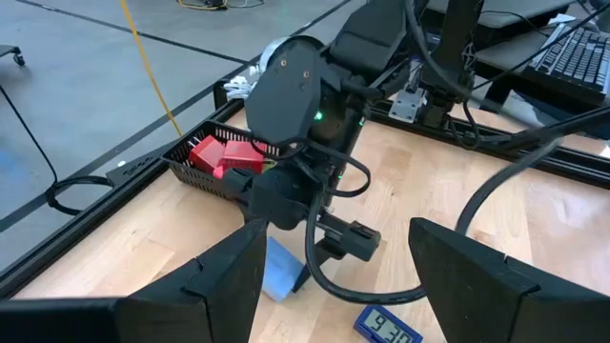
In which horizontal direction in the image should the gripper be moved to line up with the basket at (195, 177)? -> left
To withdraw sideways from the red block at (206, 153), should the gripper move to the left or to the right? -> right
